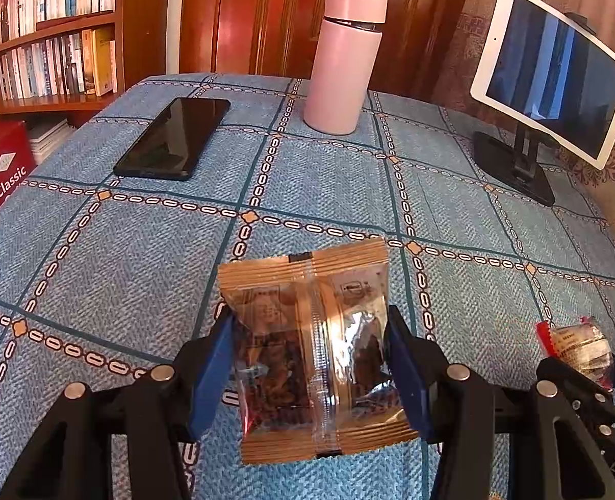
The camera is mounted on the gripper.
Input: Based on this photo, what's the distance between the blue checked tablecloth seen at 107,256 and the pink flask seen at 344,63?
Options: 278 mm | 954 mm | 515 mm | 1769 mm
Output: 278 mm
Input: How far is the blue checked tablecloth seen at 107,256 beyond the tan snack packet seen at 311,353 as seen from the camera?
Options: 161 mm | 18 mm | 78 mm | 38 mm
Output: 78 mm
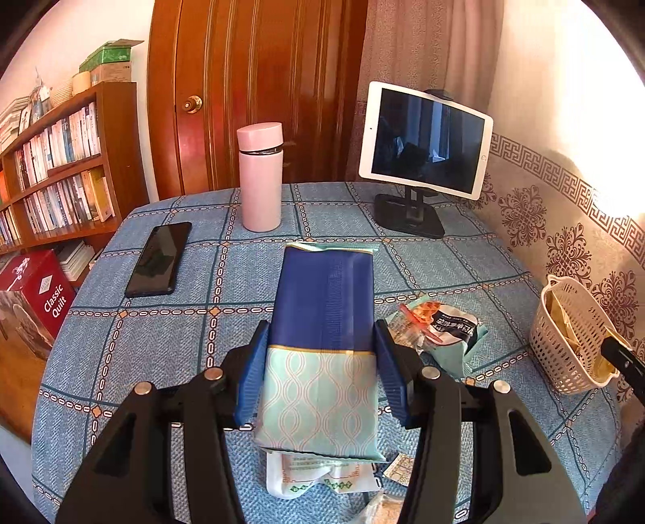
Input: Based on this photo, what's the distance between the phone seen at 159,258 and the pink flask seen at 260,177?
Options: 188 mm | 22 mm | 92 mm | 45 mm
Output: 188 mm
